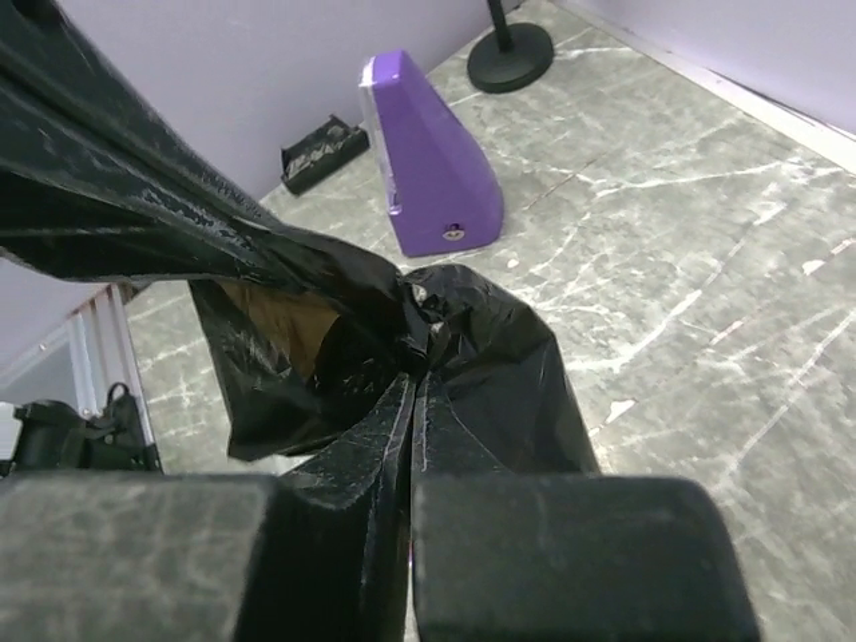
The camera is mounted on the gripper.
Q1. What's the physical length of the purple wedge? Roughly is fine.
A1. Roughly 8 inches.

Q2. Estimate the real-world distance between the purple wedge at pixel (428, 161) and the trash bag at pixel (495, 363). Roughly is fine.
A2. Roughly 13 inches in a straight line.

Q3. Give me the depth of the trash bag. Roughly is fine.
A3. About 6 inches from the camera.

